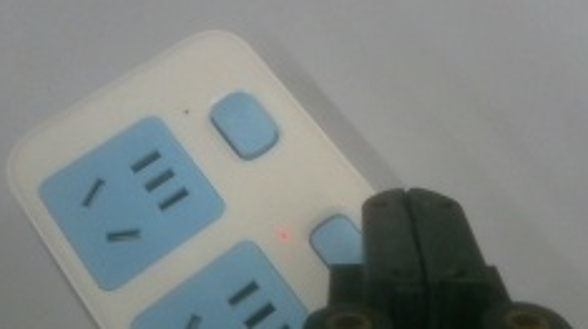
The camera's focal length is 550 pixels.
Q1. Turning the photo upside down by spinning it 180 degrees, on which side would the power strip appear, left or right?
A1. right

Q2. If the power strip were dragged vertically to the bottom of the photo, would the bottom-left quarter contain it?
A2. yes

Q3. Sweeping upward from the bottom border of the picture, would the power strip be reached before the blue switch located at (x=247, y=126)?
A3. yes

